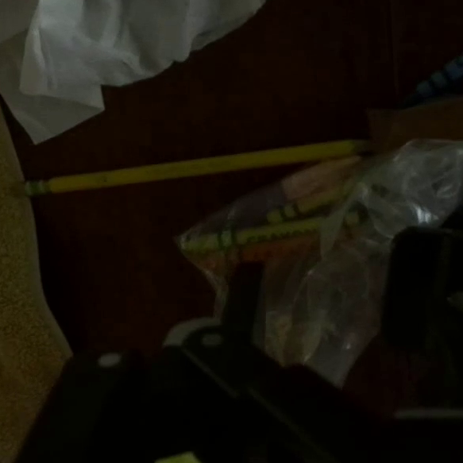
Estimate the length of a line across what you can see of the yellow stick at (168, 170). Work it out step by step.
Actual span: about 16.3 cm
Endpoints: (25, 189), (368, 145)
Span in pixels = sqrt((368 - 25)^2 + (189 - 145)^2) = 346 px
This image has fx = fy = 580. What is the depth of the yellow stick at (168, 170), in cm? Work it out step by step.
Distance = focal length * actual span / span in pixels = 580 * 16.3 / 346 = 27.3 cm
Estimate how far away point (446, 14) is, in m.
0.24
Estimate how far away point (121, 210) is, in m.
0.28
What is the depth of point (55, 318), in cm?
30.5
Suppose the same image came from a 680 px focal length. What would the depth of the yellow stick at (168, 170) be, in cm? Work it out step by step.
Distance = focal length * actual span / span in pixels = 680 * 16.3 / 346 = 32.0 cm
